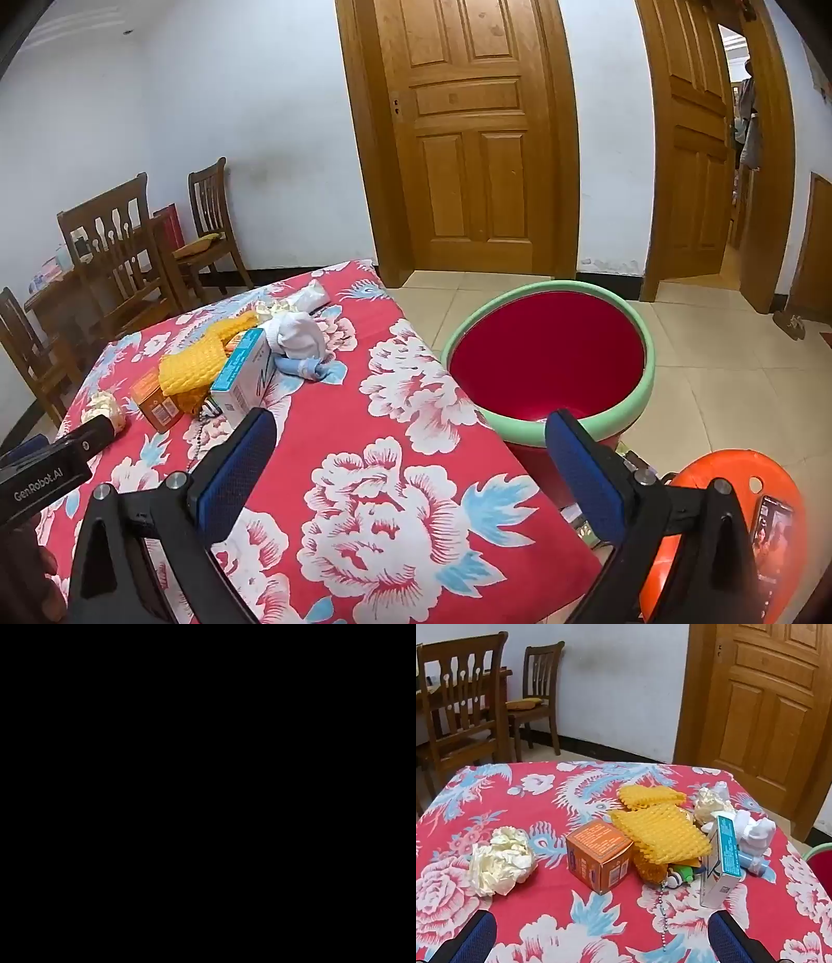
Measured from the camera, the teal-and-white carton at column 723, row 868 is 0.20 meters away.
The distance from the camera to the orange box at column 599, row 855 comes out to 0.21 meters.
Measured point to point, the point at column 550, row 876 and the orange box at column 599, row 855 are 0.07 meters apart.
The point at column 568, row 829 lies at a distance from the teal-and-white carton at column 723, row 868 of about 0.19 meters.
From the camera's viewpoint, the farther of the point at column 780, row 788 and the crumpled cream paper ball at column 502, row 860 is the point at column 780, row 788.
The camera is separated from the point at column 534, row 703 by 1.71 meters.
